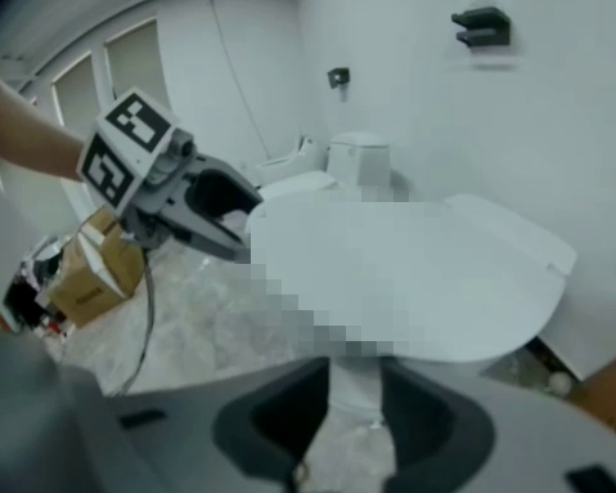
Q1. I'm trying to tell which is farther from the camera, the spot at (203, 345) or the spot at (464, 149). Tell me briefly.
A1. Looks like the spot at (203, 345).

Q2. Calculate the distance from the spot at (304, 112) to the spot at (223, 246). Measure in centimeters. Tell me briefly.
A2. Somewhere around 251.9 centimetres.

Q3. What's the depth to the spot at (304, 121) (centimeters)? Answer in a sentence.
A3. It's about 219.0 centimetres away.

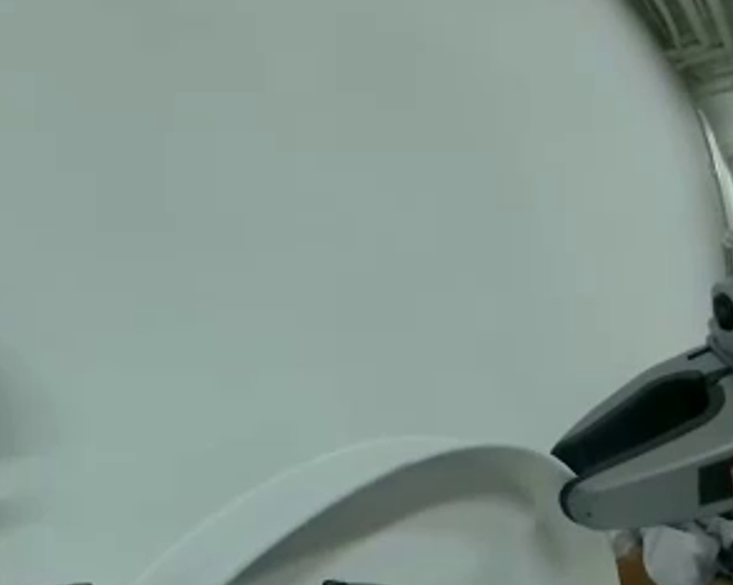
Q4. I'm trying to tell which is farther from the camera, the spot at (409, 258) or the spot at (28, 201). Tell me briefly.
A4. Looks like the spot at (409, 258).

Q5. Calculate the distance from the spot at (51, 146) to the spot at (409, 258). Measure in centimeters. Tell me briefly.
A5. Somewhere around 32.5 centimetres.

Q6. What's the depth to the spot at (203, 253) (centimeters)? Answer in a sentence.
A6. It's about 27.3 centimetres away.

